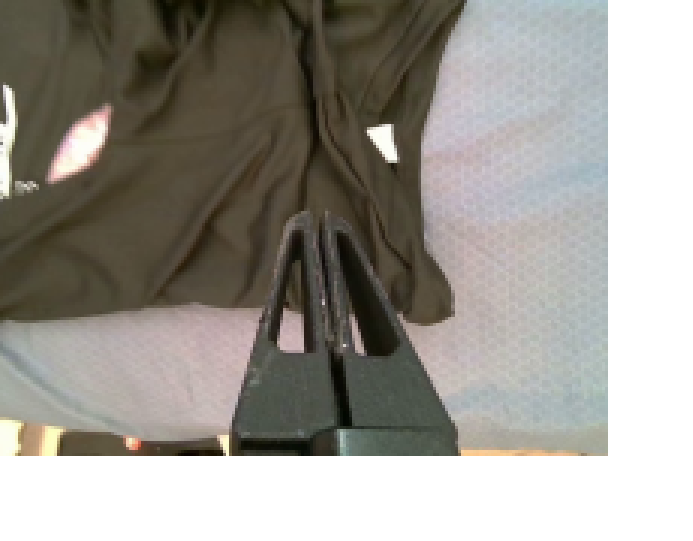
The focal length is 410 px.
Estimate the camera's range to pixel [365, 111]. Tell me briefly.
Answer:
The depth is 27.0 centimeters.
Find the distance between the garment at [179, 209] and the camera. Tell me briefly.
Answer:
26.9 centimeters, roughly.
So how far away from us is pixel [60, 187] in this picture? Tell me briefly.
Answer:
Looks like 27.3 centimeters.
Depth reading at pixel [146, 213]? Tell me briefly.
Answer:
It's roughly 27.1 centimeters from the lens.
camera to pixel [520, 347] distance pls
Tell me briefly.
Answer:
Approximately 27.4 centimeters.
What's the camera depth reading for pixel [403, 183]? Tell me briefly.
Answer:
25.8 centimeters from the camera.
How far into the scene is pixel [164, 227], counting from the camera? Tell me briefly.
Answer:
27.0 centimeters or so.
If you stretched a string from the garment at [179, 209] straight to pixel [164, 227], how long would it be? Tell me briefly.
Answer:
The distance is about 1.6 centimeters.
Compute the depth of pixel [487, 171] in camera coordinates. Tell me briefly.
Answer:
Around 27.1 centimeters.
